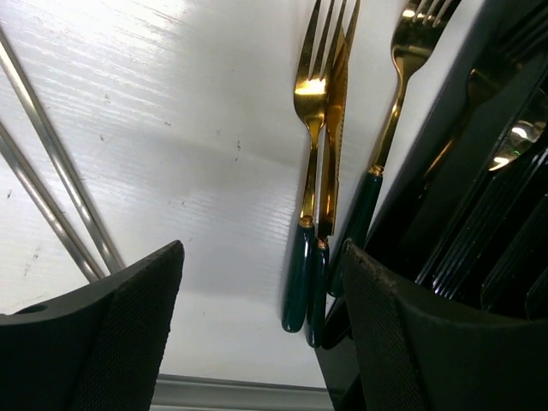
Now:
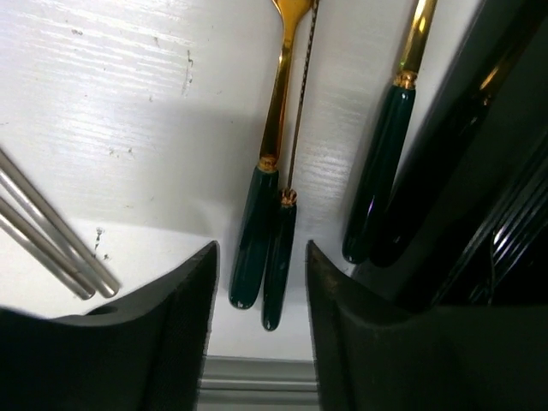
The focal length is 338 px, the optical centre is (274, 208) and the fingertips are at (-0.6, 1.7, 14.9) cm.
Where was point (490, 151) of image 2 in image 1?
[429, 218]
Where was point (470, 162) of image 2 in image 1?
[417, 225]
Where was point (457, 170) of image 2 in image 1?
[408, 231]
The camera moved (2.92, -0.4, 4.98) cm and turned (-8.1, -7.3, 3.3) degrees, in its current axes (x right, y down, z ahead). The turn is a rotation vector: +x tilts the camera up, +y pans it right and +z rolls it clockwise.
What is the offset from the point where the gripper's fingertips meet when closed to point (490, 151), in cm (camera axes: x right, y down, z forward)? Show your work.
In image 1: (429, 218)
Lens distortion: small
With the camera's turn undone = (429, 218) rotated by (8.1, 7.3, -3.3) degrees = (485, 158)
Shift in y = 158 − 151 = 7 px, too small to triangulate
Depth ≈ 13.1 cm
Right of the camera ≈ 8.5 cm
Down from the camera ≈ -2.3 cm
Offset = (right, down, depth) − fingertips = (8.5, -2.3, 13.1) − (-0.6, 1.7, 14.9) = (9.1, -4.0, -1.8) cm
If I closed now, would that point be between the fingertips? no
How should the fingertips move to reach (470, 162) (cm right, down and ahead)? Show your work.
In image 1: (417, 225)
Lens distortion: small
With the camera's turn undone = (417, 225) rotated by (8.1, 7.3, -3.3) degrees = (471, 166)
Shift in y = 166 − 162 = 4 px, too small to triangulate
Depth ≈ 13.3 cm
Right of the camera = (x − centre x) × depth / focal length = (470 − 274) × 13.3 / 338 = 7.7 cm
Down from the camera = (y − centre y) × depth / focal length = (162 − 208) × 13.3 / 338 = -1.8 cm
Offset = (right, down, depth) − fingertips = (7.7, -1.8, 13.3) − (-0.6, 1.7, 14.9) = (8.3, -3.5, -1.6) cm
If I closed now, would that point be between the fingertips? no
